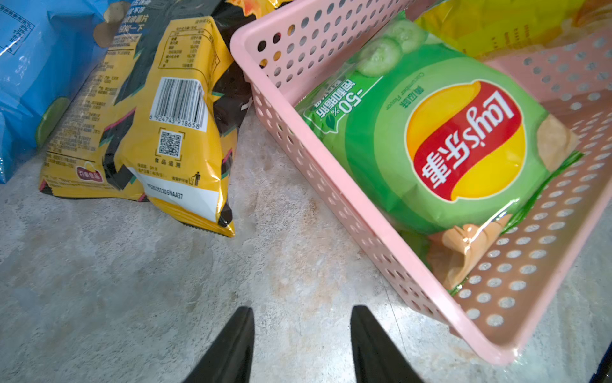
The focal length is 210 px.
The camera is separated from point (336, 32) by 21cm.
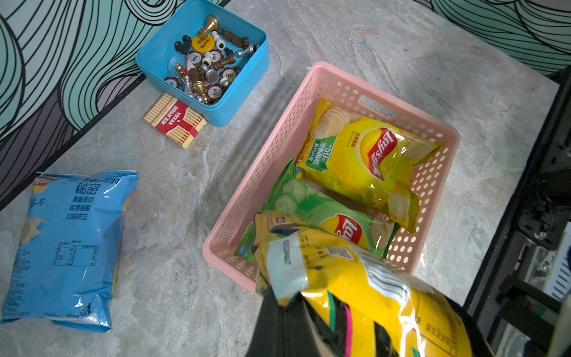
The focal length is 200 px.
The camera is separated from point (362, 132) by 32cm.
